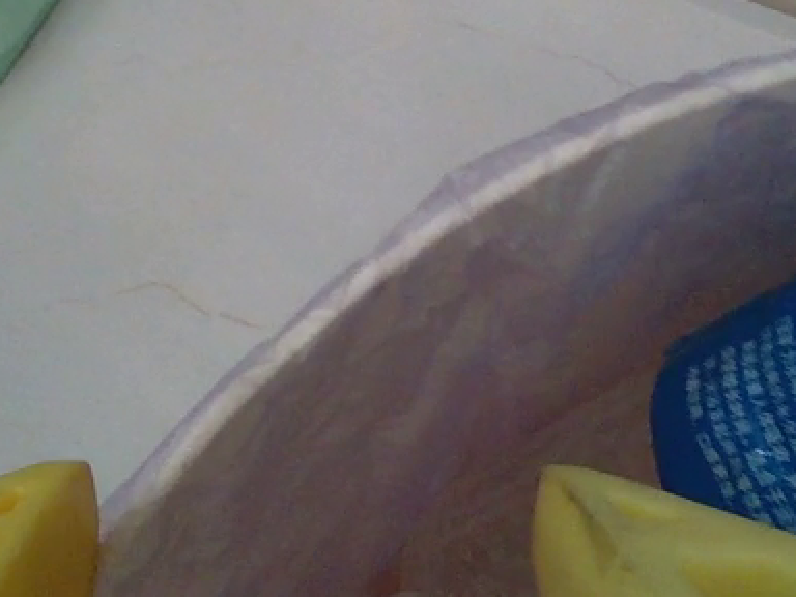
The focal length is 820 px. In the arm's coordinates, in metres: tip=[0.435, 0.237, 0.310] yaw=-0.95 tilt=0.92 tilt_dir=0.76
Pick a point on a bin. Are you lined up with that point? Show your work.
Bin: pixel (678, 210)
Spot straight below the gripper: (442, 575)
Offset right in the image ~ 0.050 m
Offset up in the image ~ 0.043 m
Image right, in the arm's axes = (cos(yaw), sin(yaw)) = (cos(-0.95), sin(-0.95)) = (0.582, -0.813)
Image up, in the arm's axes = (-sin(yaw), cos(yaw)) = (0.813, 0.582)
Move = offset right * image right + offset up * image up = 0.050 * (0.582, -0.813) + 0.043 * (0.813, 0.582) = (0.064, -0.016) m
Target = tip + move = (0.435, 0.237) + (0.064, -0.016) = (0.499, 0.221) m
Distance to move = sqrt(0.064**2 + (-0.016)**2) = 0.066 m
Lined up (within 0.02 m)? 0.066 >= 0.02, so no
